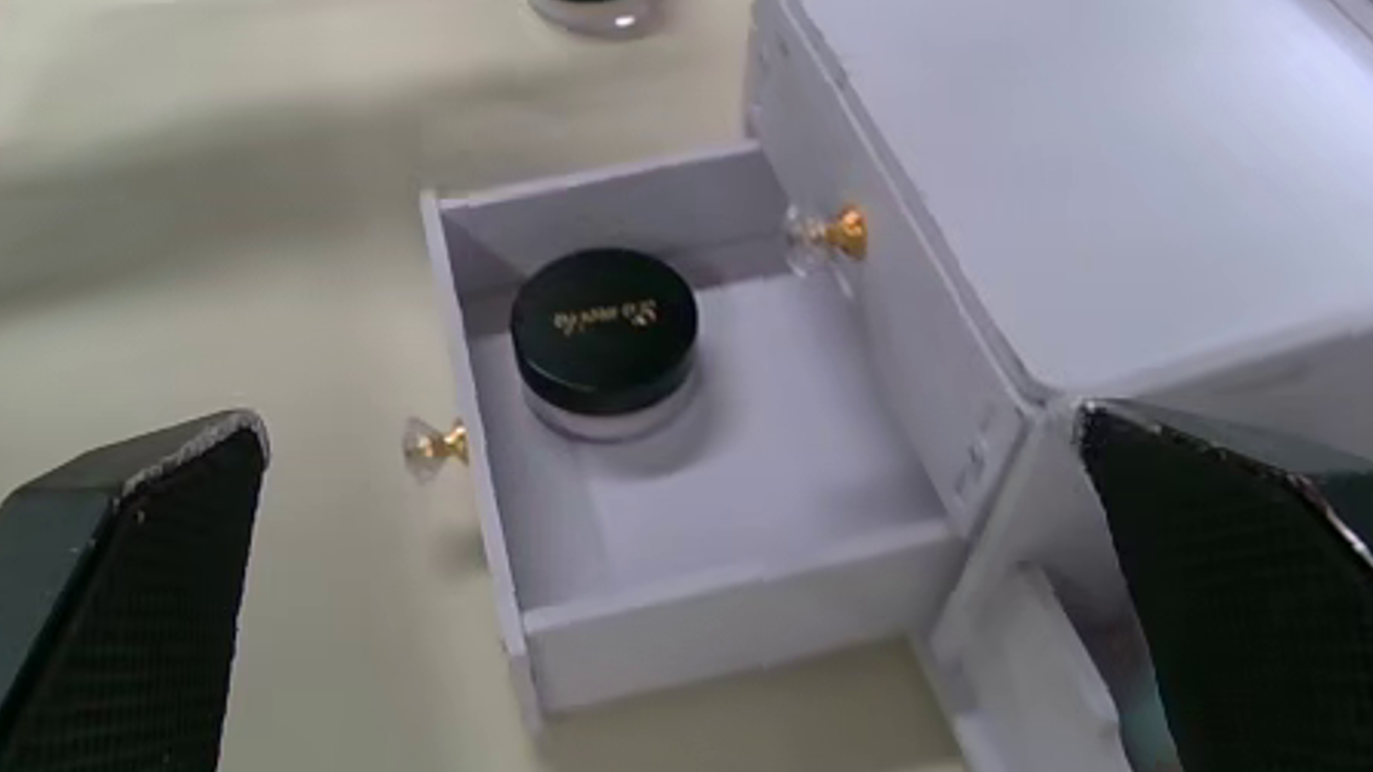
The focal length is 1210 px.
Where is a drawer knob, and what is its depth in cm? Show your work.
Position in the image: (816, 237)
Edges: (789, 242), (866, 238)
Size in the image = √((866 − 789)² + (242 − 238)²) = 77 px
Real size ≈ 1.8 cm
Depth = focal length × real size / size in the image = 1210 × 1.8 / 77 = 28.3 cm
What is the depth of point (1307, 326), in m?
0.23
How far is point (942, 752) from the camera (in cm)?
30.3
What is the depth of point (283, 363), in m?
0.38
